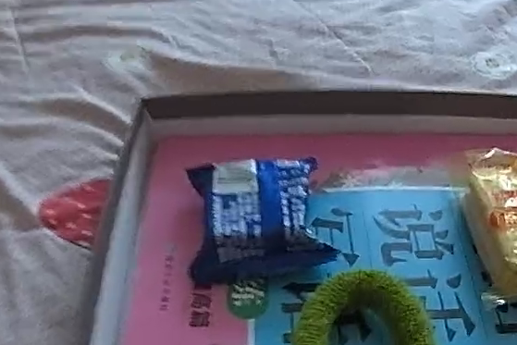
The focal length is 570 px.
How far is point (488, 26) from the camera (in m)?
0.432
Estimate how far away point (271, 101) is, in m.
0.335
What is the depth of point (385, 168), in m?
0.328
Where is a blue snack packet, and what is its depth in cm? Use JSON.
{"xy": [255, 233], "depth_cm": 26.7}
